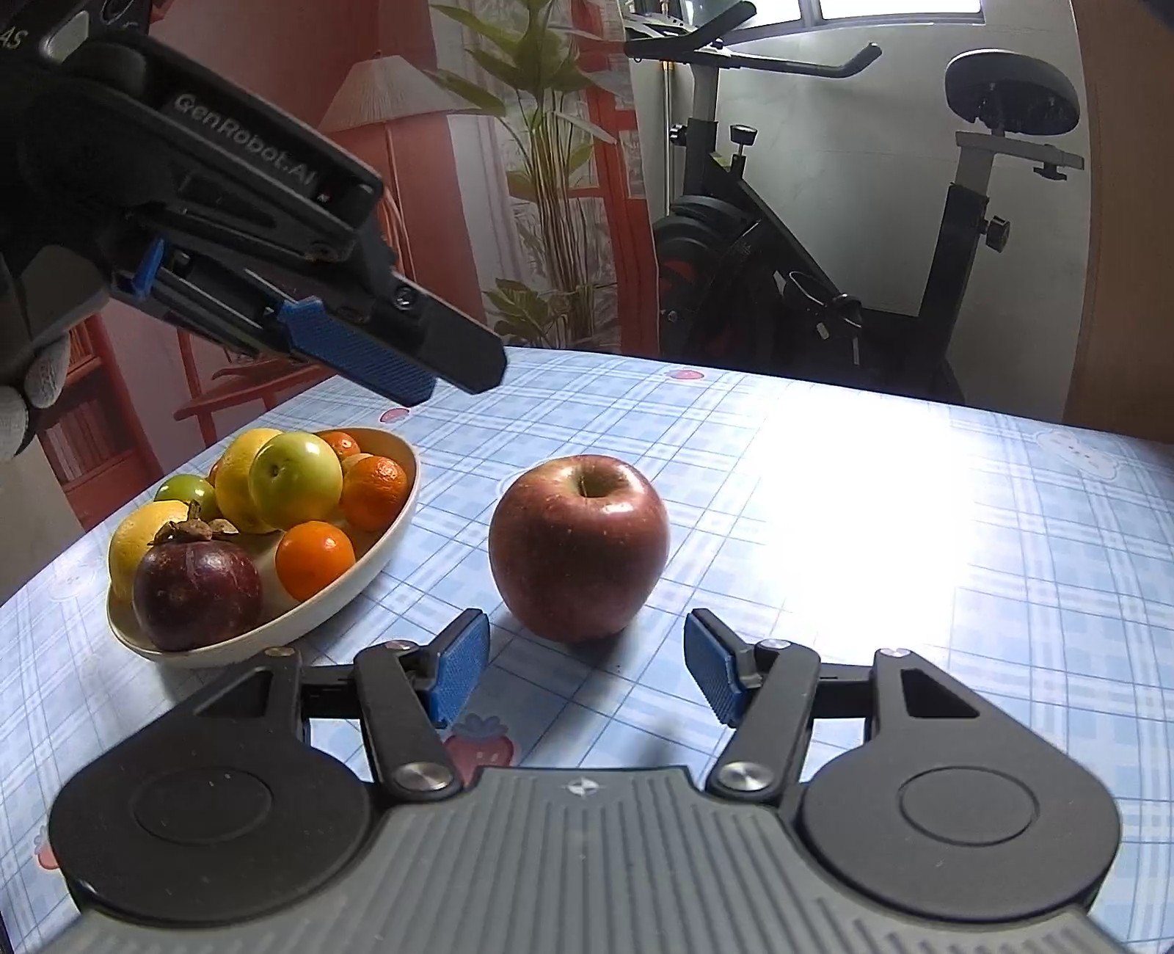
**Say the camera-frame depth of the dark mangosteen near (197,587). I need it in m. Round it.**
0.17 m

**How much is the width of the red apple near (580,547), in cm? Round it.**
6 cm

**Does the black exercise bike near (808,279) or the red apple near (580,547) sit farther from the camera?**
the black exercise bike

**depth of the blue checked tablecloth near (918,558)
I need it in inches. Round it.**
8 in

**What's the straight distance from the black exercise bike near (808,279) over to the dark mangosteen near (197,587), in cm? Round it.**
84 cm

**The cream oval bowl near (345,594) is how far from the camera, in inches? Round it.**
8 in

